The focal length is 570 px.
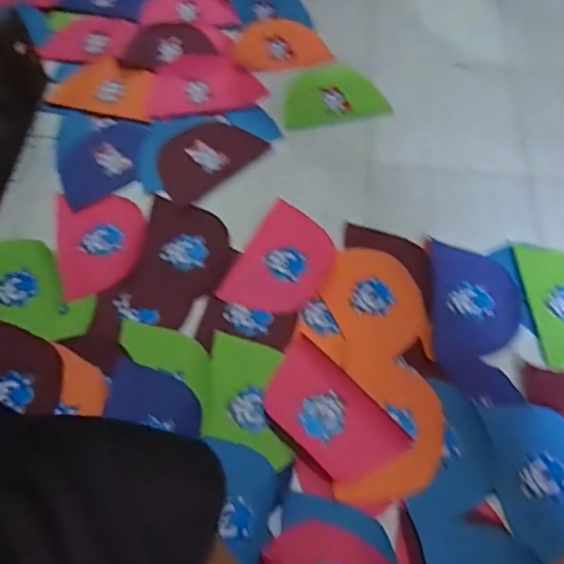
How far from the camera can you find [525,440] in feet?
3.662

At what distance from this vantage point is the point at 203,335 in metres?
1.194

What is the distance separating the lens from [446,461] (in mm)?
1092

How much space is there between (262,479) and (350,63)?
1175mm

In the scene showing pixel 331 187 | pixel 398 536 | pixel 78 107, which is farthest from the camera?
pixel 78 107

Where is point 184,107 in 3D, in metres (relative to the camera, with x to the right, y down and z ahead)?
(-0.261, -0.466, 1.506)

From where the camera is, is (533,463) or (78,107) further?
(78,107)

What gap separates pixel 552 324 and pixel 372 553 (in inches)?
24.19

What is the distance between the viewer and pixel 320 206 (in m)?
1.355

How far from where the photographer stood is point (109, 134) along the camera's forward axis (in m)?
1.455

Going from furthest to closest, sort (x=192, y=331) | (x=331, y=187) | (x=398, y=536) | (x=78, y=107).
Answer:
(x=78, y=107) > (x=331, y=187) > (x=192, y=331) > (x=398, y=536)

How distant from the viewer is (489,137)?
4.860 feet

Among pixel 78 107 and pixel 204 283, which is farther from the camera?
pixel 78 107

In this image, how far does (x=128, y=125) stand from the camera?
146.7 cm

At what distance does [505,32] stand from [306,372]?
1194mm

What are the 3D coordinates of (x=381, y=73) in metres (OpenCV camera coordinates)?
(0.282, -0.590, 1.597)

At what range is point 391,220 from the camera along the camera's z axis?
134.0cm

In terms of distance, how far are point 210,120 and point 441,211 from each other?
0.640 meters

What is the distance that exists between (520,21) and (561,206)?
0.664 m

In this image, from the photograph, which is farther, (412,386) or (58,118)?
(58,118)

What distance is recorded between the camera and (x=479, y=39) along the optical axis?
1631 mm

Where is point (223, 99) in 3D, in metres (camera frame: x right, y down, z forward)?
(-0.158, -0.494, 1.526)

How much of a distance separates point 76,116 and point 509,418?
1261mm
